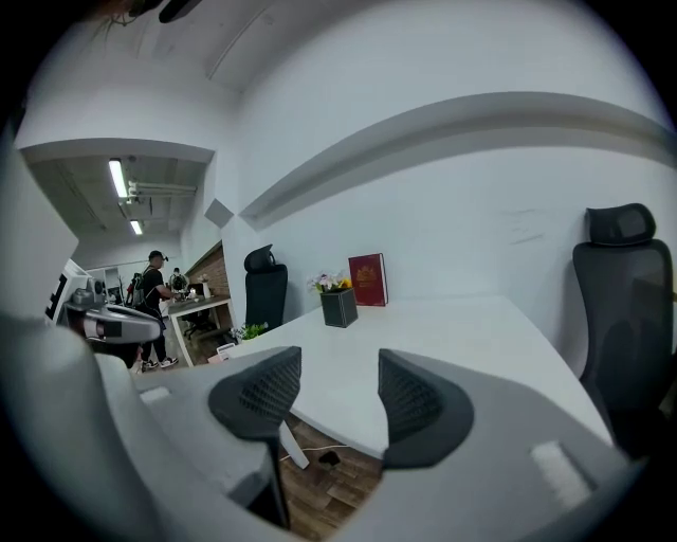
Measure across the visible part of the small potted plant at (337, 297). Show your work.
Actual size ~ 11.8 cm
Opposite edges: (321, 305), (353, 291)
Size in the image = sqrt((353 - 321)**2 + (305 - 291)**2) = 35 px
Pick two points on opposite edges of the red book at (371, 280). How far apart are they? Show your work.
Actual size ~ 14.9 cm
Opposite edges: (352, 283), (385, 279)
Size in the image = sqrt((385 - 352)**2 + (283 - 279)**2) = 33 px
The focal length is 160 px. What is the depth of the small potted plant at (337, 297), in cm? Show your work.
Depth = focal length * actual size / size in the image = 160 * 11.8 / 35 = 53.9 cm
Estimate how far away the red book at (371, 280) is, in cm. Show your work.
Depth = focal length * actual size / size in the image = 160 * 14.9 / 33 = 72.2 cm
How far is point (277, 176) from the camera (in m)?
0.81
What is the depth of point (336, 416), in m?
0.19
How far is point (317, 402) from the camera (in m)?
0.22
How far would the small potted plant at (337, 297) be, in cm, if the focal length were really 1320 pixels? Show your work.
Depth = focal length * actual size / size in the image = 1320 * 11.8 / 35 = 445.0 cm
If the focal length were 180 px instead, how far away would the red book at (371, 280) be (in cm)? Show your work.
Depth = focal length * actual size / size in the image = 180 * 14.9 / 33 = 81.3 cm
